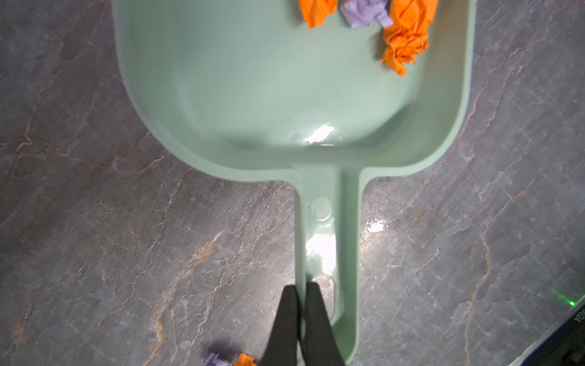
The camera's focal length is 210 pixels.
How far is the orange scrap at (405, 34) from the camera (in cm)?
10.5
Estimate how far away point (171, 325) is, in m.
0.19
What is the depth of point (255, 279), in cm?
19.1
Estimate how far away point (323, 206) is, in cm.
9.1
